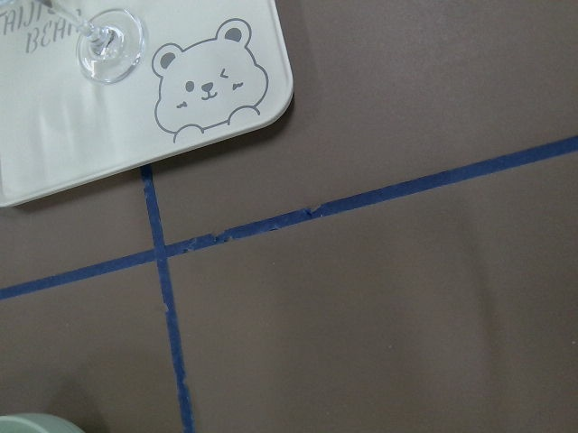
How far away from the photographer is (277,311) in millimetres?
316

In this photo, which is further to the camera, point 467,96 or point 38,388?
point 38,388

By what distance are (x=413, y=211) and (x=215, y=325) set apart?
0.571 feet

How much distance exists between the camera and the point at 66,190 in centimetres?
37.8

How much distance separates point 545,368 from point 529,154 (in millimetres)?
142

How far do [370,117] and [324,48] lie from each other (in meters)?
0.070

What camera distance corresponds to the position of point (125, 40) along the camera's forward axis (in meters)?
0.376

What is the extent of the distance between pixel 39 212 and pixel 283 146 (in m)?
0.236

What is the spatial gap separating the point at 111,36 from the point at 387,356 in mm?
358

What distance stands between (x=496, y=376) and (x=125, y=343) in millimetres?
280

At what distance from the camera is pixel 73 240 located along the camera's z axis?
369 mm

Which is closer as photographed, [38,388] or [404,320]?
[404,320]

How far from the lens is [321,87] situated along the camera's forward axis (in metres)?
0.329

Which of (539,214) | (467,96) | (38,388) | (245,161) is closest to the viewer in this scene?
(539,214)

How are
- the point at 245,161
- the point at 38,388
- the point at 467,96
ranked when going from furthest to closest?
the point at 38,388 > the point at 245,161 > the point at 467,96

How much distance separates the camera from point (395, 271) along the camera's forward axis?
29.9 cm

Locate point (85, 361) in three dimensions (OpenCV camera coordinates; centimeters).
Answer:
(-17.3, 12.4, 35.2)

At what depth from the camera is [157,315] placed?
34.0 cm

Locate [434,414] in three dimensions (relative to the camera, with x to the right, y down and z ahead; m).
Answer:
(0.098, 0.135, 0.282)

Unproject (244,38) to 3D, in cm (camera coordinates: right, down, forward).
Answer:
(-3.8, -14.8, 34.9)

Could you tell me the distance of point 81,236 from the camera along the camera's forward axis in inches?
14.47

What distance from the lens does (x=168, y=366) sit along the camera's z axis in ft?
1.092

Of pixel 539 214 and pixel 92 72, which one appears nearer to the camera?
pixel 539 214
